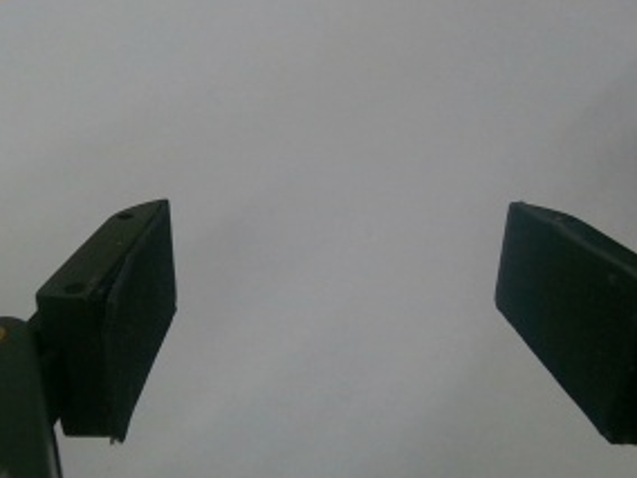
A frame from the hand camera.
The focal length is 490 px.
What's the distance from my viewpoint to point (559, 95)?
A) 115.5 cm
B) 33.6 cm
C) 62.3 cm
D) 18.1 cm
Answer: B
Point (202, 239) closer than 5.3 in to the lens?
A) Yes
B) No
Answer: B
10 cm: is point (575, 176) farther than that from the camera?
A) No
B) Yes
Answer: B
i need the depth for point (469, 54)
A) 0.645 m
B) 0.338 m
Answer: B
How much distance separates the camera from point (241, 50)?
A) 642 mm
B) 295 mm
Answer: B
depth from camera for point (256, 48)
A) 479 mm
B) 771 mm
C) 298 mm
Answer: C
